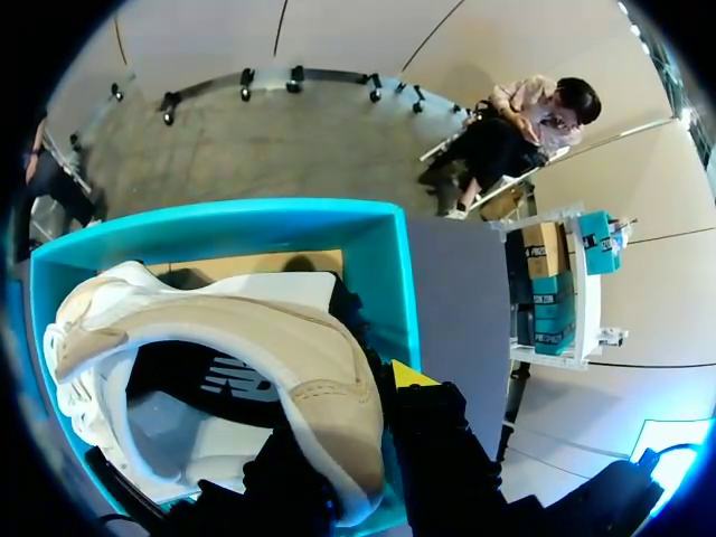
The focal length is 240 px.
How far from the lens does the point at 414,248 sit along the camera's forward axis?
1.076 ft

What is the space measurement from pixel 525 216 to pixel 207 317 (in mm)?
2262

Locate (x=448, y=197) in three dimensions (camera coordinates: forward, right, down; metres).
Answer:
(1.335, 0.451, -0.474)

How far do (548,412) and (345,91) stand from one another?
103.98 inches

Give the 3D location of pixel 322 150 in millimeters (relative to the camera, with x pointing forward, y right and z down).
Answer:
(1073, -264, -642)

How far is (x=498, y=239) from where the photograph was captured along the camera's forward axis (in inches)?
16.06

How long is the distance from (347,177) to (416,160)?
19.00 inches

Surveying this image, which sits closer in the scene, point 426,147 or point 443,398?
point 443,398

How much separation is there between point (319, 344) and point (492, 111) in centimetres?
126.5

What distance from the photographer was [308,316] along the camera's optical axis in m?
0.090

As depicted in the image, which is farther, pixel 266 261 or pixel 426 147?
pixel 426 147

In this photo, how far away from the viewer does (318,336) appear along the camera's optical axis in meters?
0.082

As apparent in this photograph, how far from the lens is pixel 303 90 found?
3.468ft

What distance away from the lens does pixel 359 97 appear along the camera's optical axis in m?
1.197

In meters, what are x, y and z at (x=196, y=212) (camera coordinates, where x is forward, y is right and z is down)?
(0.105, -0.104, -0.037)

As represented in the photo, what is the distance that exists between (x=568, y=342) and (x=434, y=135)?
160.2 centimetres

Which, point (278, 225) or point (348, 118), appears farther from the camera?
point (348, 118)

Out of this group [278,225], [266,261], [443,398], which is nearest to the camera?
[443,398]

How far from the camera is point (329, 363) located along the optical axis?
0.246ft

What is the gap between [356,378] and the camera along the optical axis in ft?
0.249

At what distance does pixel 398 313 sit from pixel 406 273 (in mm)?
29

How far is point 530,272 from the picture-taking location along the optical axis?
107.3 centimetres

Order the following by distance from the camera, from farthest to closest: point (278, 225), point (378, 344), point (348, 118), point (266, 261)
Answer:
point (348, 118)
point (266, 261)
point (378, 344)
point (278, 225)
